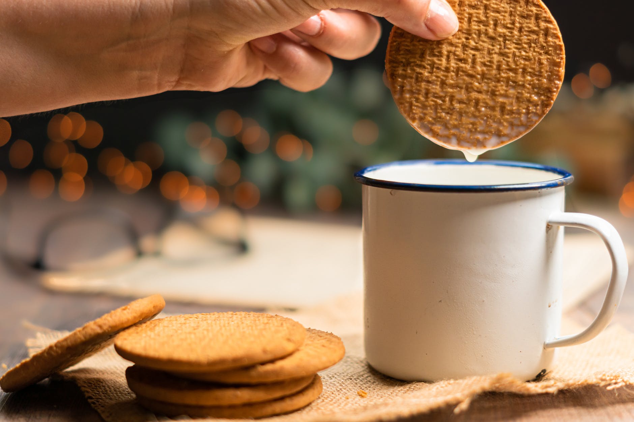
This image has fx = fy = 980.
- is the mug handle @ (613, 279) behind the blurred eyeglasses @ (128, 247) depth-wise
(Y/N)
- N
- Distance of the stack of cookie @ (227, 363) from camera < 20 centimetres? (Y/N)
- N
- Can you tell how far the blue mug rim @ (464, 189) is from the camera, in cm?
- I'd say 37.9 centimetres.
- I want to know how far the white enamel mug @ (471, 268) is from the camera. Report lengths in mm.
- 385 millimetres or so.
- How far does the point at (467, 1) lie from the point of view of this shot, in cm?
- That's 41.0 centimetres.
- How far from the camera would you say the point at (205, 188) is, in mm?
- Looks like 882 millimetres.
